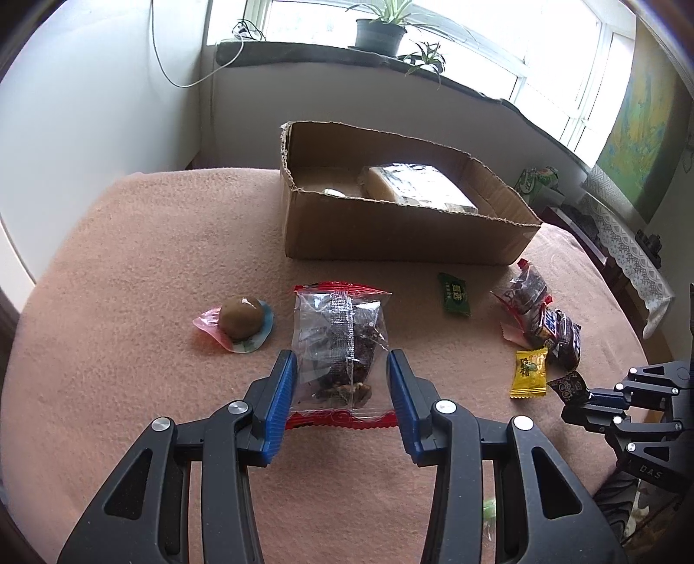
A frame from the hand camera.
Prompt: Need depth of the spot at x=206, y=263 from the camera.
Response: 183 millimeters

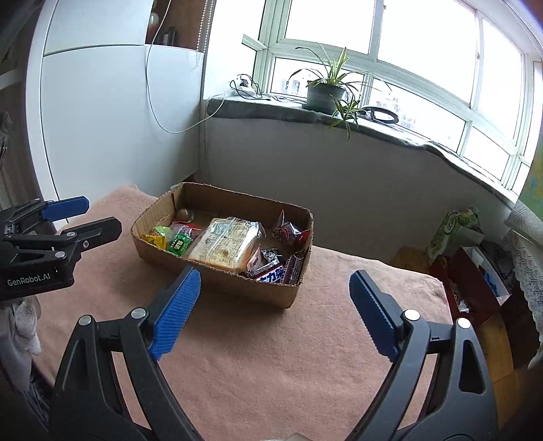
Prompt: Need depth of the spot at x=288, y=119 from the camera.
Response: 675 millimeters

